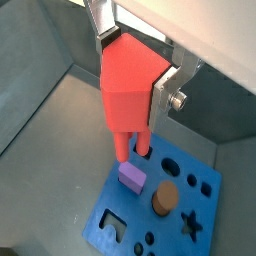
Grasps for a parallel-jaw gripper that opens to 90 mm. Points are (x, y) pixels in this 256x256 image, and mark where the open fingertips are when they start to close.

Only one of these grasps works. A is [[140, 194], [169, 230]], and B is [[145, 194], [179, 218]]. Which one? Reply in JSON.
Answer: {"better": "B", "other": "slips"}

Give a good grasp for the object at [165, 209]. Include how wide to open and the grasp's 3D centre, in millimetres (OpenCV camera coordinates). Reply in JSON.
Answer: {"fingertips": [[153, 183], [174, 216]], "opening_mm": 62, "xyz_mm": [78, 109, 314]}

